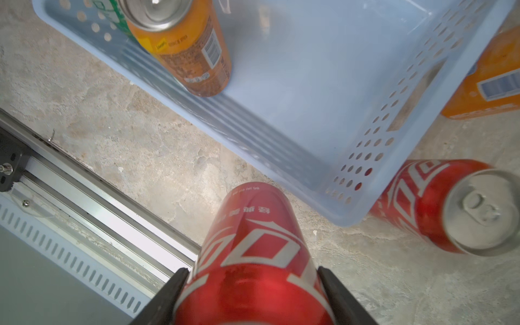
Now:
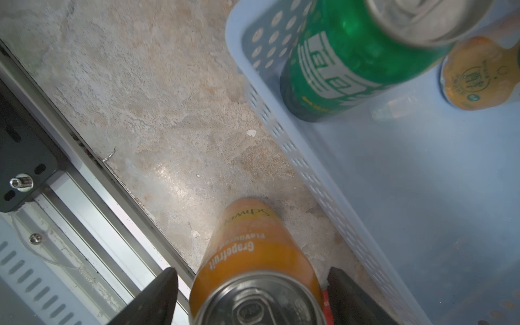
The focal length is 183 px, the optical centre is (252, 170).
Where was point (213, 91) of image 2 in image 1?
[99, 65]
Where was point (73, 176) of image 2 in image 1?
[36, 157]
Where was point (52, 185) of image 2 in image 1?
[26, 168]
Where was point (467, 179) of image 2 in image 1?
[309, 47]
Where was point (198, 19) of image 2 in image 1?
hidden
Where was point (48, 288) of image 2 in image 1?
[44, 235]
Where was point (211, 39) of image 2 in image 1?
hidden
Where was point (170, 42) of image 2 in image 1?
[62, 44]
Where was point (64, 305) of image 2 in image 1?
[56, 244]
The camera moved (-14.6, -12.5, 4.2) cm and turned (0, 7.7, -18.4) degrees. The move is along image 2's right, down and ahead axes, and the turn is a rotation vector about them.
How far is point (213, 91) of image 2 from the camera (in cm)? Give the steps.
Match in image 1: (99, 65)
Lens distortion: small, but non-square pixels can throw off triangulation
Depth by eye: about 17.7 cm
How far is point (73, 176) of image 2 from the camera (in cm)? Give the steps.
Match in image 1: (36, 157)
Lens distortion: small
Corrected for the turn = (36, 157) rotated by (0, -7.7, 18.4) degrees = (-14, 69)
Disparity in y = 69 - 176 = -107 px
Pixels from centre = 69 - 170 = -101 px
Depth = (focal length * move down - pixels from centre * move ahead) / disparity = (183 * (-12.5) - (-101) * 4.2) / (-107) = (-2287.5 - (-424.2)) / (-107) = -1863.3 / (-107) = 17.4 cm
